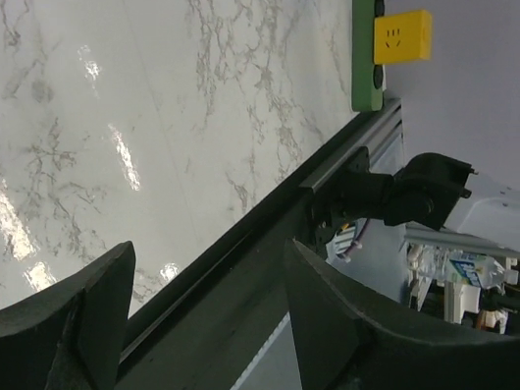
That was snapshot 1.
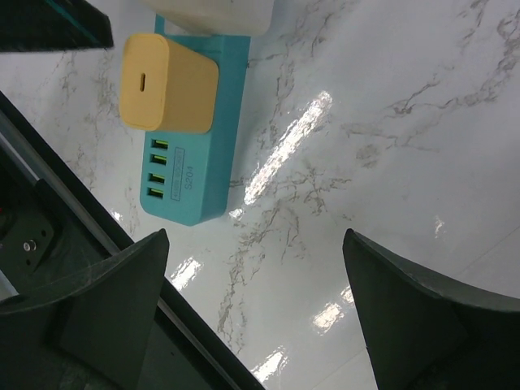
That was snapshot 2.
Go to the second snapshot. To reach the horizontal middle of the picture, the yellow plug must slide right.
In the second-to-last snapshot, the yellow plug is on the right.
